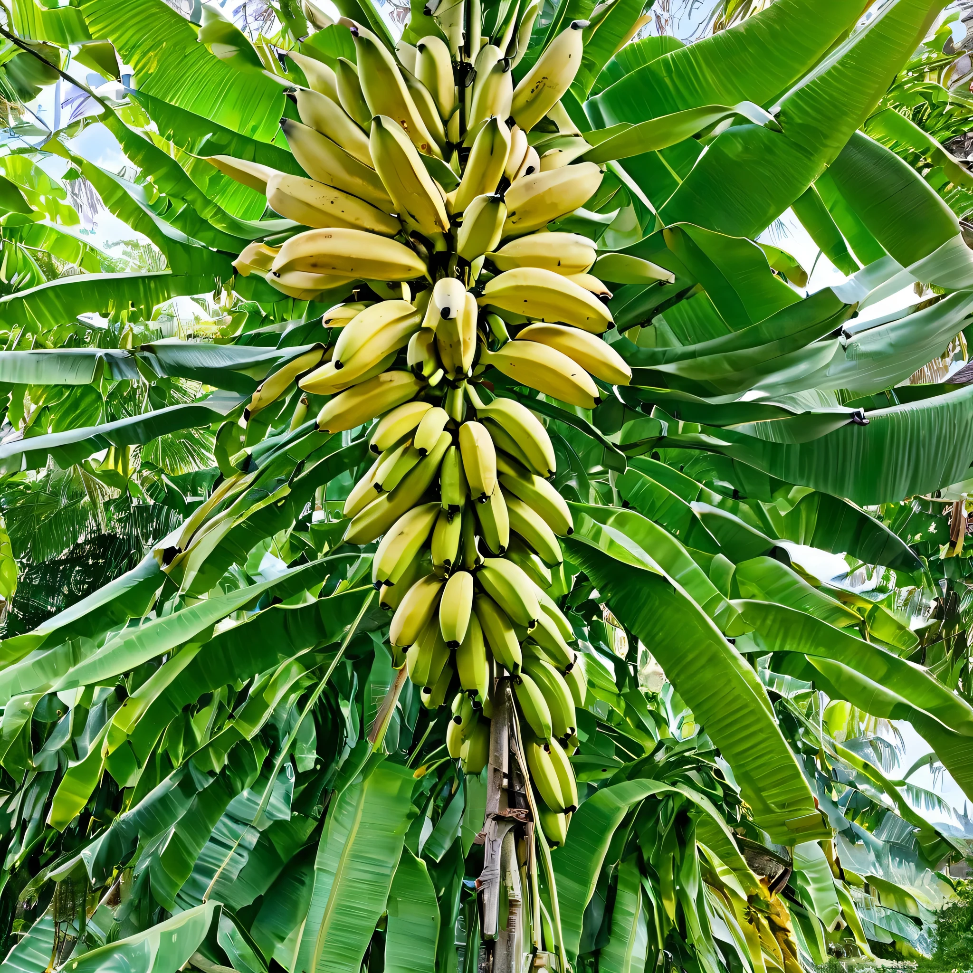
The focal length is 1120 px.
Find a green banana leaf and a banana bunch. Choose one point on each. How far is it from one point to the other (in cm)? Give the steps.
Green banana leaf: at (707, 686), depth ≈ 136.6 cm
Banana bunch: at (432, 338), depth ≈ 135.9 cm
Gap in the image plane ≈ 54.2 cm
Depth gap = 136.6 − 135.9 = 0.7 cm
Distance = √(gap in the image plane² + depth gap²) = √(54.2² + 0.7²) = 54.2 cm
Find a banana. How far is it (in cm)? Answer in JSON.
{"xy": [349, 256], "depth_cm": 136.4}
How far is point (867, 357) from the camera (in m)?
1.507
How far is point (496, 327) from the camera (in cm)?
145.6
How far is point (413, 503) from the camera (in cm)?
138.6
